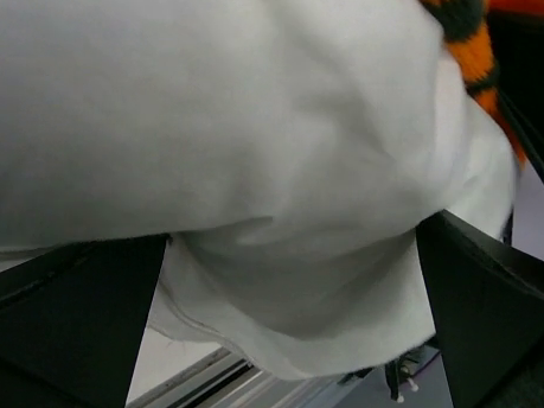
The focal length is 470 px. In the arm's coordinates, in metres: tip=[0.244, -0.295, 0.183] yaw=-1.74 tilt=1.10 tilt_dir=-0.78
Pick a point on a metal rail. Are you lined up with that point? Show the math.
Metal rail: pixel (250, 401)
Going straight down, the gripper lands at: (292, 210)
Gap right in the image ≈ 0.132 m (as if seen from straight overhead; perspective puts the point's pixel left of the landing spot)
Gap up in the image ≈ -0.197 m
Image right, in the arm's axes = (cos(yaw), sin(yaw)) = (cos(-1.74), sin(-1.74)) = (-0.168, -0.986)
Image up, in the arm's axes = (-sin(yaw), cos(yaw)) = (0.986, -0.168)
Move = gap right * image right + gap up * image up = 0.132 * (-0.168, -0.986) + (-0.197) * (0.986, -0.168) = (-0.216, -0.097) m
New position = tip + move = (0.244, -0.295) + (-0.216, -0.097) = (0.028, -0.392) m
Length of the move = sqrt((-0.216)^2 + (-0.097)^2) = 0.237 m
Lined up (within 0.02 m)? 0.237 >= 0.02, so no
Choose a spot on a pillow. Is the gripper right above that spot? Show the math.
Pillow: pixel (228, 81)
Going straight down, the gripper lands at: (292, 210)
Gap right in the image ≈ -0.056 m
Gap up in the image ≈ 0.035 m
Image right, in the arm's axes = (cos(yaw), sin(yaw)) = (cos(-1.74), sin(-1.74)) = (-0.168, -0.986)
Image up, in the arm's axes = (-sin(yaw), cos(yaw)) = (0.986, -0.168)
Move = gap right * image right + gap up * image up = -0.056 * (-0.168, -0.986) + 0.035 * (0.986, -0.168) = (0.044, 0.049) m
New position = tip + move = (0.244, -0.295) + (0.044, 0.049) = (0.288, -0.246) m
Length of the move = sqrt(0.044^2 + 0.049^2) = 0.066 m
Lined up (within 0.02 m)? 0.066 >= 0.02, so no
